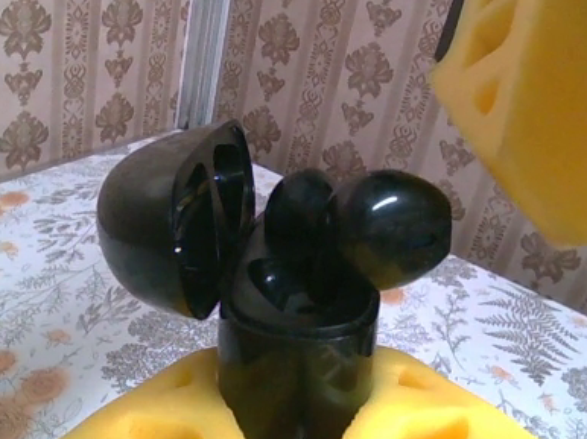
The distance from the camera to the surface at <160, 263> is 66 millimetres.
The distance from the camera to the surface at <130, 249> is 68 millimetres.
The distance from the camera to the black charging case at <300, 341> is 67 millimetres.
